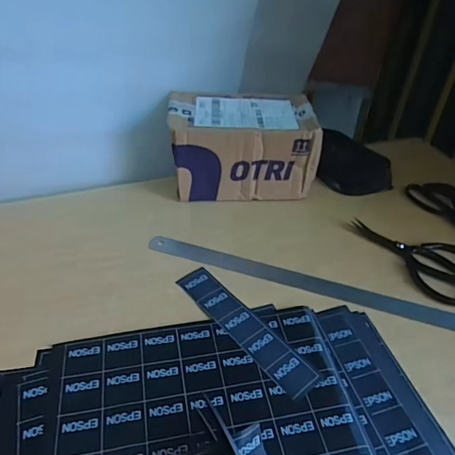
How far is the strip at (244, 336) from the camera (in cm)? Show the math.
Edges: (188, 273), (309, 390)
Actual size ≈ 19.8 cm
Size in the image = √((309 - 188)² + (390 - 273)²) = 168 px
Focal length ≈ 420 px
Depth = focal length × actual size / size in the image = 420 × 19.8 / 168 = 49.5 cm
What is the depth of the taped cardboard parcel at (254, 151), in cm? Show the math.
Edges: (171, 147), (321, 147)
Actual size ≈ 24.3 cm
Size in the image = 321 - 171 = 150 px
Depth = focal length × actual size / size in the image = 420 × 24.3 / 150 = 68.0 cm
